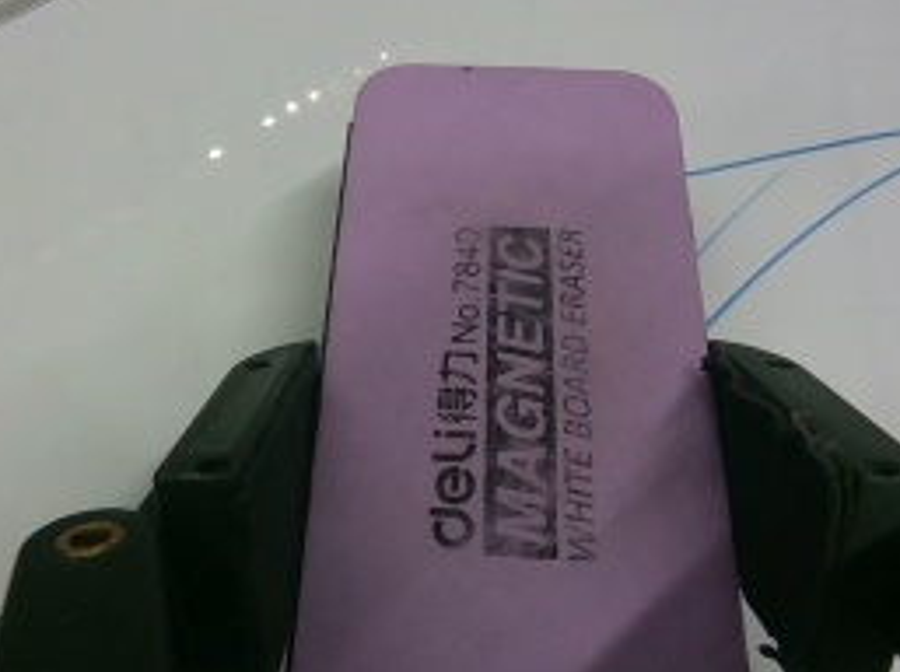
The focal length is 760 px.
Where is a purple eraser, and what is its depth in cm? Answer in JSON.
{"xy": [523, 652], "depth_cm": 7.7}
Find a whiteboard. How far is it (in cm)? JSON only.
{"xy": [1, 257], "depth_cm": 14.0}
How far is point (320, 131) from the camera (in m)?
0.153
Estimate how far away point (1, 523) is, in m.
0.119
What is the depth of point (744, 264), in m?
0.141
